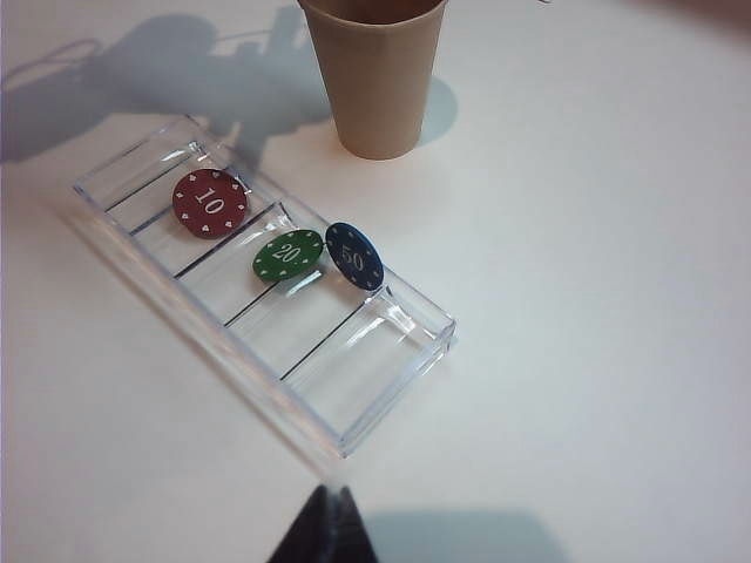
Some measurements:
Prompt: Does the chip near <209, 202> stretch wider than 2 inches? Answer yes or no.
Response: no

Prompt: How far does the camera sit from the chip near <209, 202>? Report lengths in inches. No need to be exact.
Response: ~12 inches

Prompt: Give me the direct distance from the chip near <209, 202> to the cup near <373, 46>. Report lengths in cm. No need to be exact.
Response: ~12 centimeters

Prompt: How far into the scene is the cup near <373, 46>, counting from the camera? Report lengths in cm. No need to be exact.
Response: ~26 centimeters

